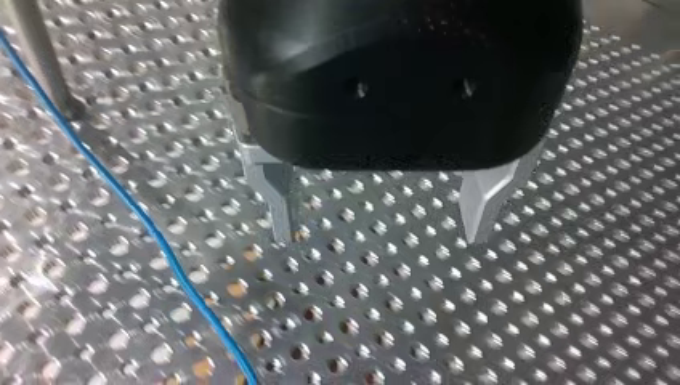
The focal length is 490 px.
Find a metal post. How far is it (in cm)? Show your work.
Location: (50, 69)
Endpoints: (28, 63), (54, 52)
Span in pixels = √((54 − 28)² + (63 − 52)²) = 28 px
Actual span ≈ 1.3 cm
Depth = focal length × actual span / span in pixels = 490 × 1.3 / 28 = 22.8 cm
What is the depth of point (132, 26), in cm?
28.9
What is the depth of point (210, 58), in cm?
29.4
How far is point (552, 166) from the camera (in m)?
0.33
